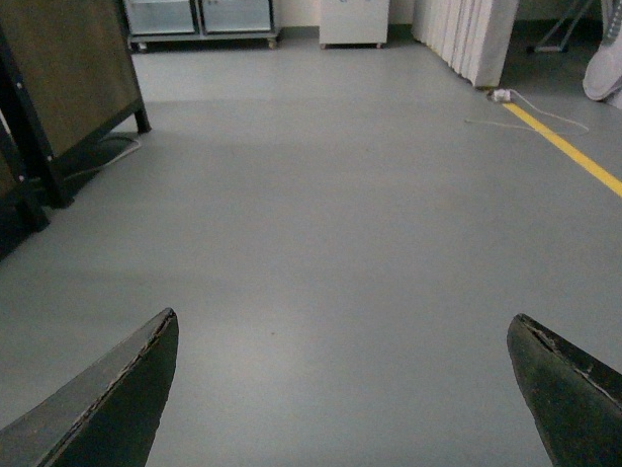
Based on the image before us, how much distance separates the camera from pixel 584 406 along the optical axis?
0.246ft

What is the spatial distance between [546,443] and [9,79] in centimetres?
132.3

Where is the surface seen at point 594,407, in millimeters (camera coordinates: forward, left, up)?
(73, -52, -32)

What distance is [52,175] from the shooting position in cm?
117.3

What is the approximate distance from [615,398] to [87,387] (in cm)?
9.3

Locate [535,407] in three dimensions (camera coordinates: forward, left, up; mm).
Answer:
(89, -50, -39)

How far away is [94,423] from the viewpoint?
6.6 cm

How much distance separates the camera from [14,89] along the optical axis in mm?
1036

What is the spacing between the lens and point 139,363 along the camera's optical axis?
0.078 m

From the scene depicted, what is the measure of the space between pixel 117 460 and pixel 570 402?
0.088 metres

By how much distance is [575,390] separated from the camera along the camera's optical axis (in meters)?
0.077

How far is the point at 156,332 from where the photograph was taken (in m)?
0.086

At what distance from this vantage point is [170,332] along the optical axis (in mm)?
93

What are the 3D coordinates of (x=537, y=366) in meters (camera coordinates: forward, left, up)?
(0.088, -0.050, -0.029)

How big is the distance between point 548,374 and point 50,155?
1.371 meters

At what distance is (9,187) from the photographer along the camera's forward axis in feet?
3.394
